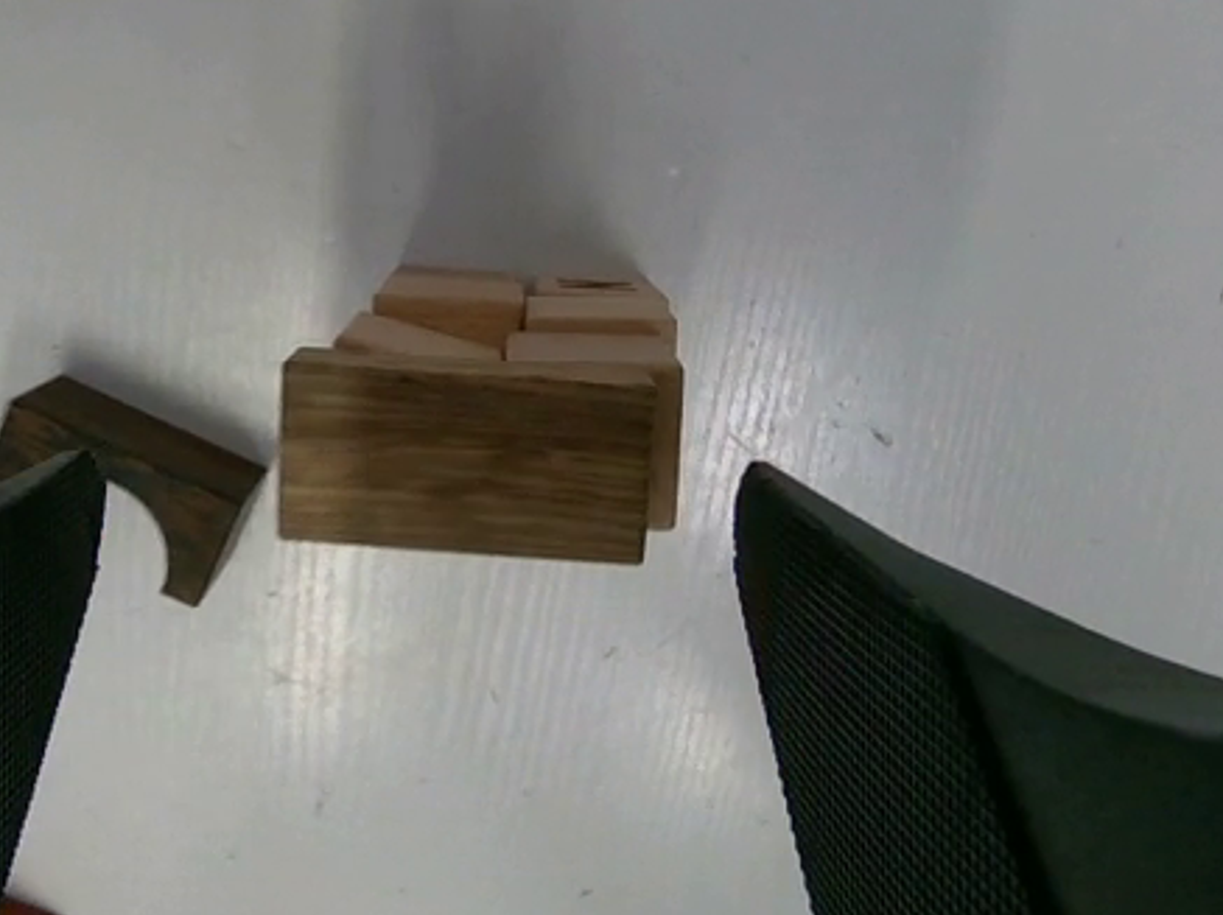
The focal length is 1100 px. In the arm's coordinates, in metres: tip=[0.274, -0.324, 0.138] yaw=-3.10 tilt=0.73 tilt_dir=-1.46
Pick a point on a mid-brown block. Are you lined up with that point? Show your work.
Mid-brown block: pixel (468, 303)
Spot straight below the gripper: (429, 435)
Gap right in the image ≈ 0.003 m
Gap up in the image ≈ 0.015 m
Image right, in the arm's axes = (cos(yaw), sin(yaw)) = (cos(-3.10), sin(-3.10)) = (-0.999, -0.042)
Image up, in the arm's axes = (-sin(yaw), cos(yaw)) = (0.042, -0.999)
Move = gap right × image right + gap up × image up = 0.003 × (-0.999, -0.042) + 0.015 × (0.042, -0.999) = (-0.002, -0.015) m
New position = tip + move = (0.274, -0.324) + (-0.002, -0.015) = (0.272, -0.339) m
Distance to move = √((-0.002)² + (-0.015)²) = 0.015 m
Lined up (within 0.02 m)? 0.015 < 0.02, so yes
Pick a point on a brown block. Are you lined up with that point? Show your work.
Brown block: pixel (407, 451)
Spot straight below the gripper: (429, 435)
Gap right in the image ≈ -0.004 m
Gap up in the image ≈ -0.003 m
Image right, in the arm's axes = (cos(yaw), sin(yaw)) = (cos(-3.10), sin(-3.10)) = (-0.999, -0.042)
Image up, in the arm's axes = (-sin(yaw), cos(yaw)) = (0.042, -0.999)
Move = gap right × image right + gap up × image up = -0.004 × (-0.999, -0.042) + (-0.003) × (0.042, -0.999) = (0.004, 0.003) m
New position = tip + move = (0.274, -0.324) + (0.004, 0.003) = (0.278, -0.321) m
Distance to move = √(0.004² + 0.003²) = 0.005 m
Lined up (within 0.02 m)? 0.005 < 0.02, so yes
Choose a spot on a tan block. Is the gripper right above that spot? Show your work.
Tan block: pixel (642, 311)
Spot straight below the gripper: (429, 435)
Gap right in the image ≈ 0.038 m
Gap up in the image ≈ 0.012 m
Image right, in the arm's axes = (cos(yaw), sin(yaw)) = (cos(-3.10), sin(-3.10)) = (-0.999, -0.042)
Image up, in the arm's axes = (-sin(yaw), cos(yaw)) = (0.042, -0.999)
Move = gap right × image right + gap up × image up = 0.038 × (-0.999, -0.042) + 0.012 × (0.042, -0.999) = (-0.037, -0.014) m
New position = tip + move = (0.274, -0.324) + (-0.037, -0.014) = (0.237, -0.338) m
Distance to move = √((-0.037)² + (-0.014)²) = 0.040 m
Lined up (within 0.02 m)? 0.040 ≥ 0.02, so no
